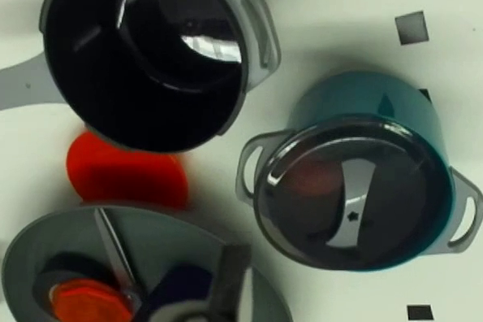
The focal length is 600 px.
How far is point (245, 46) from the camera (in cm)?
31.0
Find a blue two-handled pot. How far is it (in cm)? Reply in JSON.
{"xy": [368, 98], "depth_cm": 34.2}
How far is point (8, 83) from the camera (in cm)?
35.0
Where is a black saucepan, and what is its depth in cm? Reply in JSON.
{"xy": [148, 53], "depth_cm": 39.5}
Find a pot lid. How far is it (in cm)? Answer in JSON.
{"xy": [311, 206], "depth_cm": 35.5}
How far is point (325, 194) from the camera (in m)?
0.35
